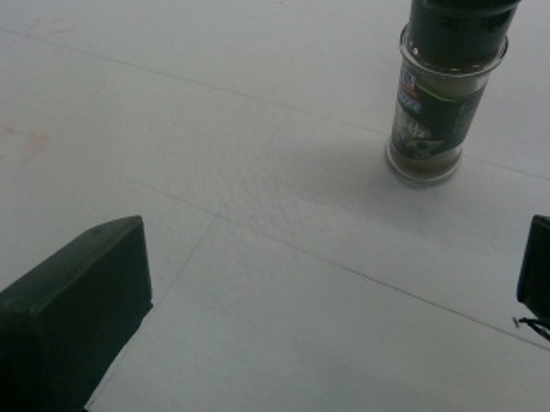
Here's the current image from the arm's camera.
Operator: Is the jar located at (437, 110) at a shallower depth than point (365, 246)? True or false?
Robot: True
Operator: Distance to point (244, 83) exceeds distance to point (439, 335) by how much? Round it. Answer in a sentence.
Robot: That's about 11 centimeters.
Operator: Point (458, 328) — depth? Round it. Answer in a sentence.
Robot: The depth is 16 centimeters.
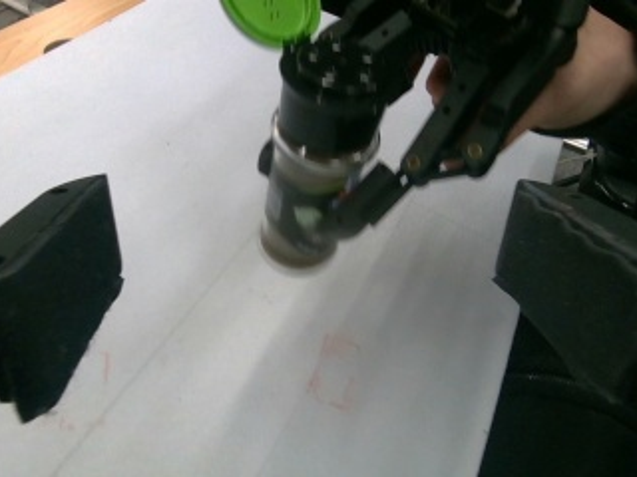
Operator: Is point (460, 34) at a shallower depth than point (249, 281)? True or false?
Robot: True
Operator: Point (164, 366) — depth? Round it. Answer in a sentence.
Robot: The depth is 26 centimeters.
